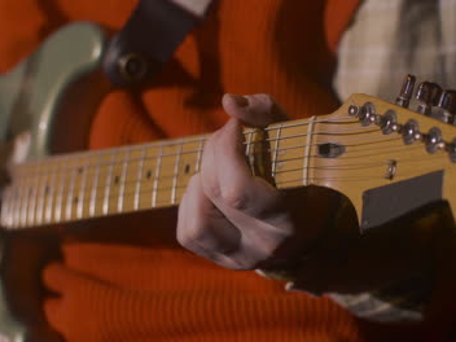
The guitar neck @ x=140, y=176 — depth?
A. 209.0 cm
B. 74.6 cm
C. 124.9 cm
B
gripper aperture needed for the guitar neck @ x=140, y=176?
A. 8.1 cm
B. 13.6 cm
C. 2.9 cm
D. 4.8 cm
D
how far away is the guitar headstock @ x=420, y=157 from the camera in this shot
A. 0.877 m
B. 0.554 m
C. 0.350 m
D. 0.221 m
B
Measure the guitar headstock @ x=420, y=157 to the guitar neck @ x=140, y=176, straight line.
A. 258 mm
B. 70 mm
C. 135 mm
A
